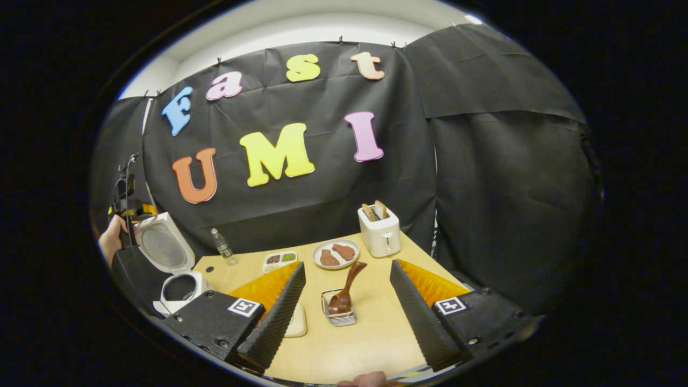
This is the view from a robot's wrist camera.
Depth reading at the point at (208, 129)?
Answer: 65.1 centimetres.
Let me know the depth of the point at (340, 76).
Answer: 80.4 centimetres.
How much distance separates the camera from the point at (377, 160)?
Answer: 93.7 centimetres.
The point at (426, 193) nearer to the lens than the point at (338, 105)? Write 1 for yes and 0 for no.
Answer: 0
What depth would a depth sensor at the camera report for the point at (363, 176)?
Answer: 92.8 centimetres.
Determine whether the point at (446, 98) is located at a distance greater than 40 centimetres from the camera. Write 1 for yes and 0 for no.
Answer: 1
